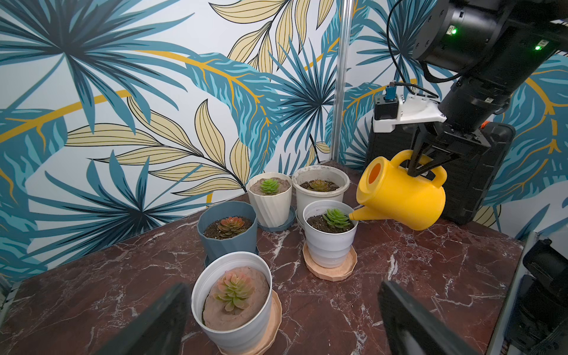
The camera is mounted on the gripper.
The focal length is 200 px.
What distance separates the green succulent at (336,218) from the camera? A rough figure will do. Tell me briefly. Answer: 48 centimetres from the camera.
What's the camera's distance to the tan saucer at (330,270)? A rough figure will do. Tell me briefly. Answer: Close to 48 centimetres.
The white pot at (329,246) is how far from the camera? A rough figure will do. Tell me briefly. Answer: Around 44 centimetres.
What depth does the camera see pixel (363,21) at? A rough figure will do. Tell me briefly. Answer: Depth: 80 centimetres.
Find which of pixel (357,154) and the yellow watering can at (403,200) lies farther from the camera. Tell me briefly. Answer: Looks like pixel (357,154).
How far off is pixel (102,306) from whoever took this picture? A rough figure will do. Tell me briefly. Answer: Depth: 43 centimetres.
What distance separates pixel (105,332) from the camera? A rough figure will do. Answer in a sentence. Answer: The depth is 38 centimetres.
